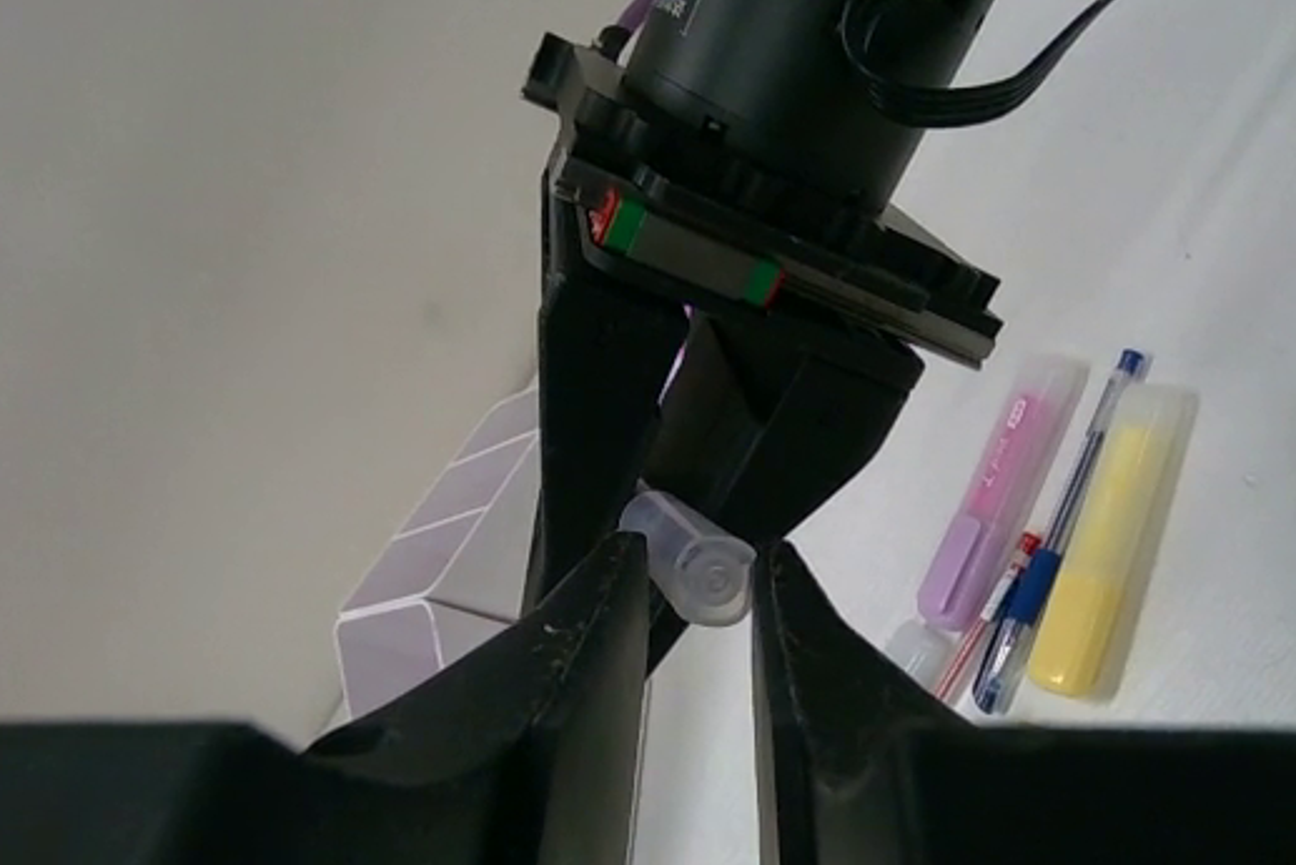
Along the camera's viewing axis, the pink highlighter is 0.38m out.
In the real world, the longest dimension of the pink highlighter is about 0.12m.
